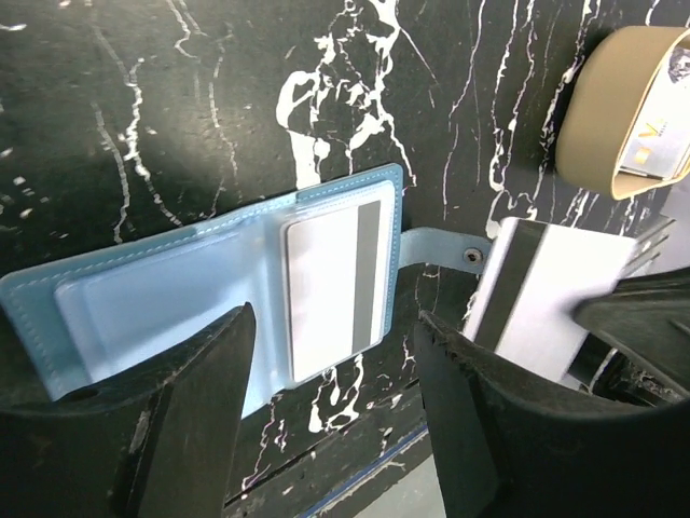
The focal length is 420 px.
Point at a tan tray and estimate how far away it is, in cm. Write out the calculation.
Position in the image: (617, 78)
Endpoints: (623, 28), (623, 198)
Size in the image = 198 − 28 = 170 px
Actual size ≈ 10.5 cm
Depth = focal length × actual size ÷ size in the image = 420 × 10.5 ÷ 170 = 25.9 cm
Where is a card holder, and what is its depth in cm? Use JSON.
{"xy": [309, 254], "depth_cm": 17.6}
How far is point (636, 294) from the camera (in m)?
0.178
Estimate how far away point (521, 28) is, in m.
0.210
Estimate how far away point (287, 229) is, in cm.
16.4
